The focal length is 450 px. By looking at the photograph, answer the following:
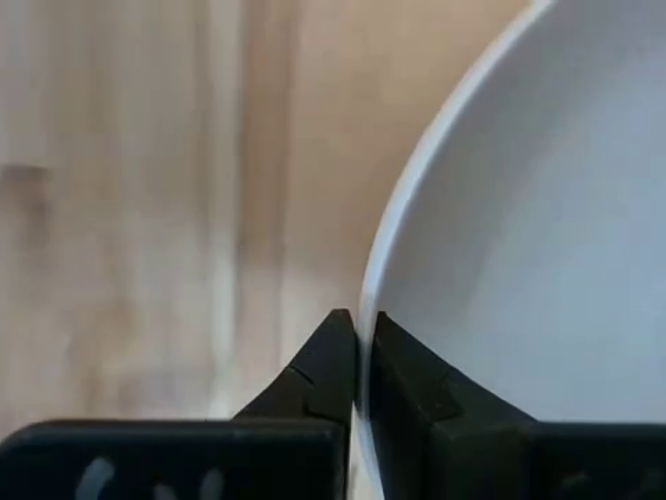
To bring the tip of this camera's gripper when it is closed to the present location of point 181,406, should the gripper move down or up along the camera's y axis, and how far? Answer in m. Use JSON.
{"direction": "down", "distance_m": 0.028}

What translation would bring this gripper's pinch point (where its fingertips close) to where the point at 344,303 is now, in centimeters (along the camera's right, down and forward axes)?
(-0.4, -0.4, 2.4)

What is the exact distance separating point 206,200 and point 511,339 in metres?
0.097

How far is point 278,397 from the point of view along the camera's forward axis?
0.210 ft

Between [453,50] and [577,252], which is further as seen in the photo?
[577,252]

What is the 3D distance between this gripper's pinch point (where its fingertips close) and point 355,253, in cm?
2.7

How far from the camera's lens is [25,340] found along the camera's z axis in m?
0.120

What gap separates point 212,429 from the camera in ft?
0.114

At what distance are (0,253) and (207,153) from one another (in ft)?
0.192

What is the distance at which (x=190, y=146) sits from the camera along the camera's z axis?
0.360ft

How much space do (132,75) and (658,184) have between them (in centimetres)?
14.3

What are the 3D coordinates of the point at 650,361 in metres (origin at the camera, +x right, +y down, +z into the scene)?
(0.105, 0.037, 0.150)

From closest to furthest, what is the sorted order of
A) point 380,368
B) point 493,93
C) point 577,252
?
point 380,368
point 493,93
point 577,252

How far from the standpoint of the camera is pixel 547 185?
12.2 centimetres

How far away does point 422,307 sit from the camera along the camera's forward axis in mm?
118

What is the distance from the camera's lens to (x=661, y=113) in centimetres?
12.0

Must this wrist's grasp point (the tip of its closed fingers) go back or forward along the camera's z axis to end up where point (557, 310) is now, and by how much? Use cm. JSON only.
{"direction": "forward", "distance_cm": 2.8}

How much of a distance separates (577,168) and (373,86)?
0.060m

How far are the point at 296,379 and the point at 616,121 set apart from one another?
0.108 m

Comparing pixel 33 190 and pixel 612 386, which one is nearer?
pixel 33 190

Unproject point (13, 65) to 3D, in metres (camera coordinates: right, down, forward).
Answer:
(-0.070, -0.041, 0.096)

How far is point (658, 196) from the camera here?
131 millimetres

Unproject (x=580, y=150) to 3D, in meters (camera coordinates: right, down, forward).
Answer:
(0.065, -0.026, 0.120)

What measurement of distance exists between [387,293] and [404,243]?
0.013 m

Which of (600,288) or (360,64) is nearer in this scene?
(360,64)

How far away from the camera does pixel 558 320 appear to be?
139mm

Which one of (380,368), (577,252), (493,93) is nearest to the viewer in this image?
(380,368)
